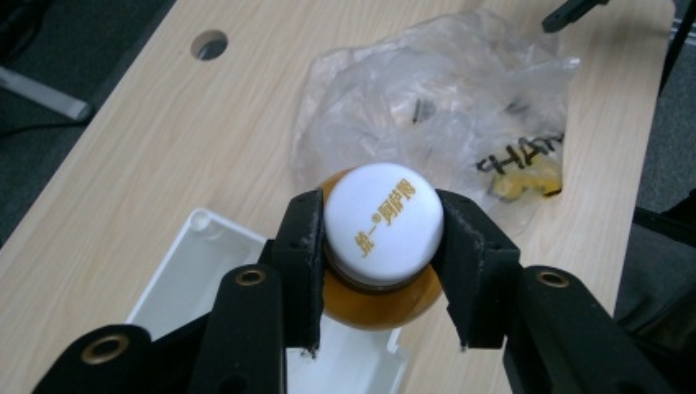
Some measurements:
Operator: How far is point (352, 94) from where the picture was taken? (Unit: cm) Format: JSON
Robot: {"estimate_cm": 33.2}
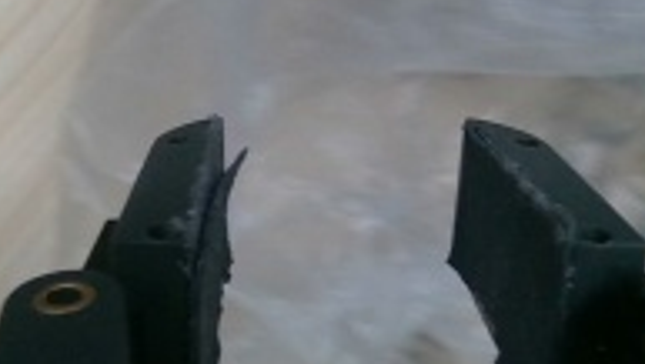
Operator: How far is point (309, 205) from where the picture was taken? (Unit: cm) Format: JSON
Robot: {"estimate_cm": 23.8}
